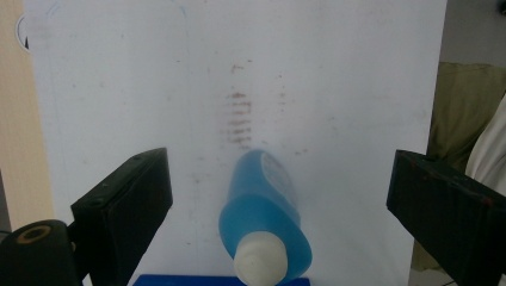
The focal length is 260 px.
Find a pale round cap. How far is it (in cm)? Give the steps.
Position in the image: (260, 259)
Endpoints: (234, 258), (287, 258)
Span in pixels = 287 − 234 = 53 px
Real span ≈ 3.1 cm
Distance from the camera = focal length × real span ÷ span in pixels = 260 × 3.1 ÷ 53 = 15.2 cm
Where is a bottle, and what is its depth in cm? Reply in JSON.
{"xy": [266, 243], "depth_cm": 15.4}
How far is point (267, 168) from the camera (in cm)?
27.4
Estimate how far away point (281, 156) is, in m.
0.336
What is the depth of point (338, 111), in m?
0.322
